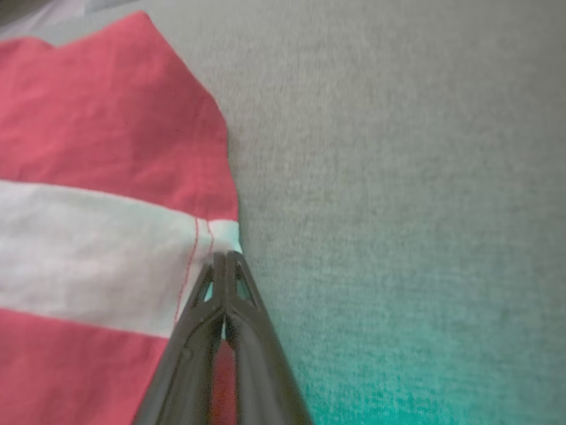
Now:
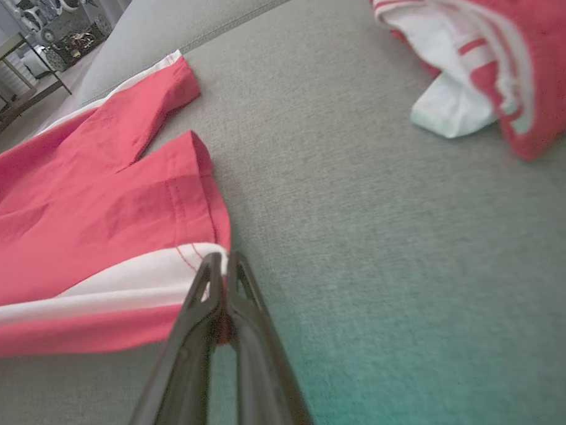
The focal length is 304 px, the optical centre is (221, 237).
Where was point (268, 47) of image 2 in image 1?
[420, 19]
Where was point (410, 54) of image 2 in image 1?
out of view
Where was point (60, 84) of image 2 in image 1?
out of view
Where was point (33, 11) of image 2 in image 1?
out of view
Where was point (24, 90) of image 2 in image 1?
out of view
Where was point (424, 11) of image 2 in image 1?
out of view
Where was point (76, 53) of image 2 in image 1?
out of view
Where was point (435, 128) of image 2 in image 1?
out of view
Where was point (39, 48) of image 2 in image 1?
out of view
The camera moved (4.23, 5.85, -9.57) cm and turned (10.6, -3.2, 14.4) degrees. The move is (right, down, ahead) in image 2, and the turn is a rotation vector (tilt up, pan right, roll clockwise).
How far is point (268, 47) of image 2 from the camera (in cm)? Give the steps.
Match in image 1: (420, 19)
Lens distortion: too large to triangulate
Estimated depth: about 26.1 cm
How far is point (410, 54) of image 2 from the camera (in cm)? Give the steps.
Match in image 1: out of view, so can't triangulate
Estimated depth: about 17.8 cm
